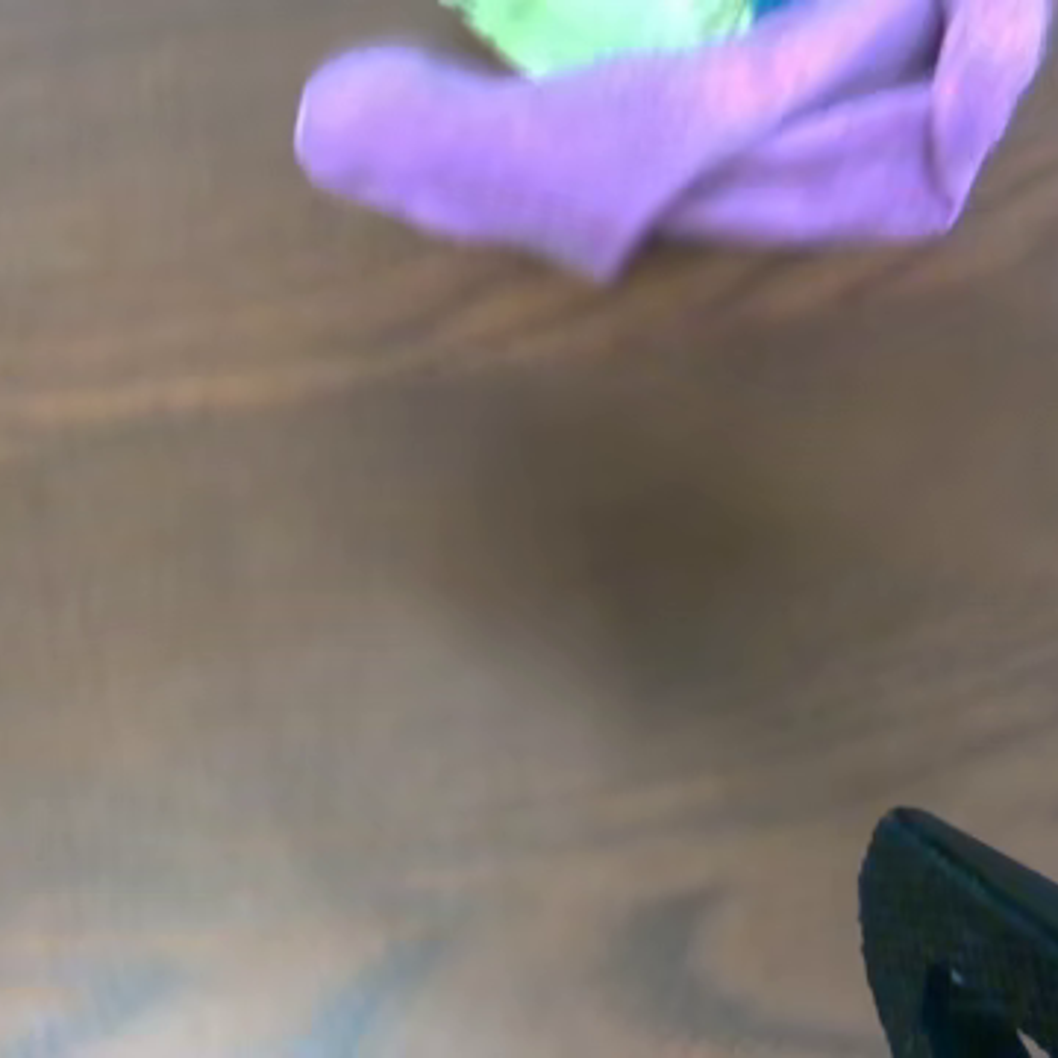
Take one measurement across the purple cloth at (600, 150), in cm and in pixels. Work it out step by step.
Actual size ≈ 21.0 cm
Opposite edges: (316, 181), (1014, 105)
Size in pixels = √((1014 − 316)² + (181 − 105)²) = 702 px
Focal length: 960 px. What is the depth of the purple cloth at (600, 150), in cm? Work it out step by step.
Distance = focal length × actual size ÷ size in pixels = 960 × 21.0 ÷ 702 = 28.7 cm
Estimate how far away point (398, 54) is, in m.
0.322
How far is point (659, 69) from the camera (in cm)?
30.1
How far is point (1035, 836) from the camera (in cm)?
26.2
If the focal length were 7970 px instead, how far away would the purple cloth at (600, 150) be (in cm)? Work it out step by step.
Distance = focal length × actual size ÷ size in pixels = 7970 × 21.0 ÷ 702 = 238.4 cm
